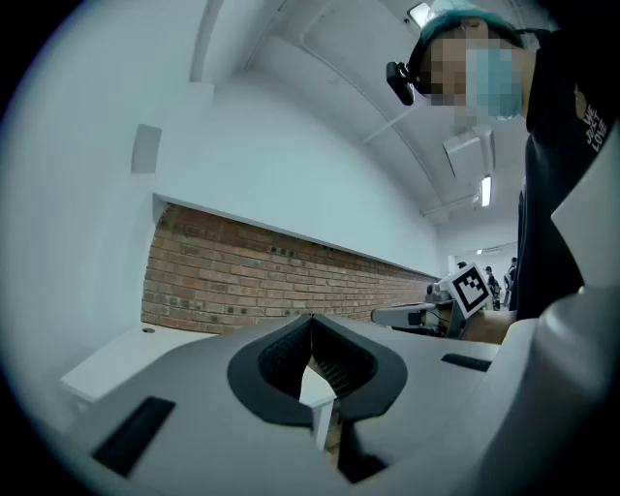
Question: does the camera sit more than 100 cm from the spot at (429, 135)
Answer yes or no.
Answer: Yes.

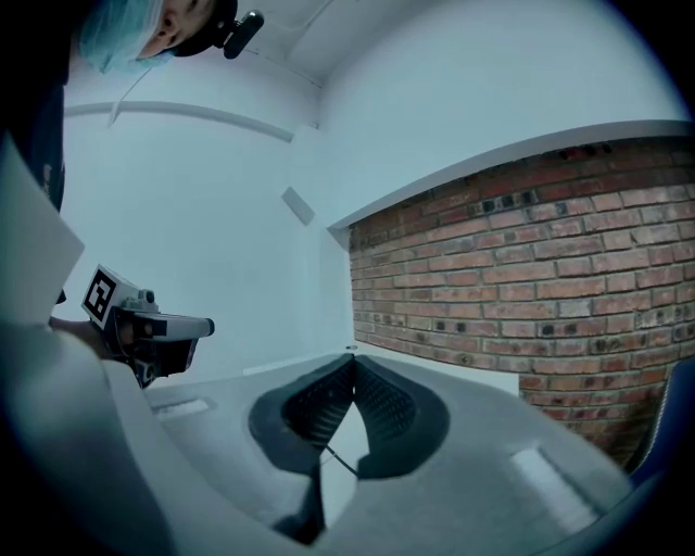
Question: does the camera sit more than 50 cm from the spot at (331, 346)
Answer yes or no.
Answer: Yes.

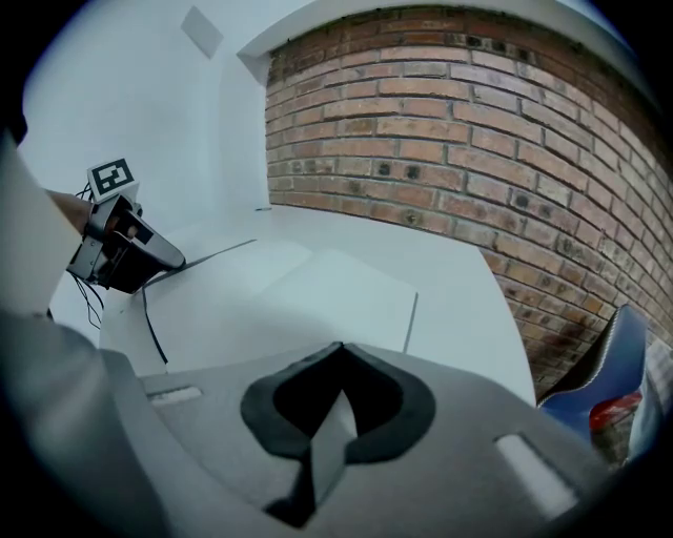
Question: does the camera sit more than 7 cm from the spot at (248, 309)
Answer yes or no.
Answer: Yes.

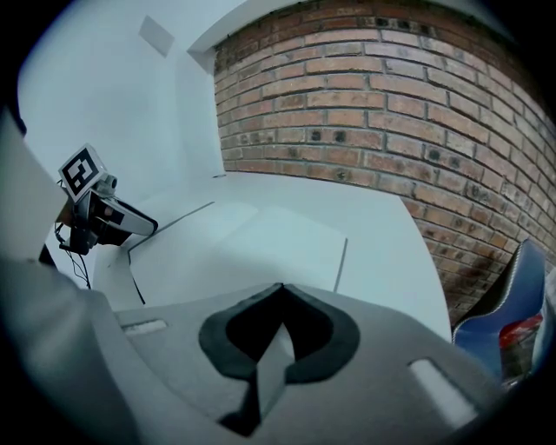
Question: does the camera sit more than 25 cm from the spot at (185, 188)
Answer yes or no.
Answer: Yes.

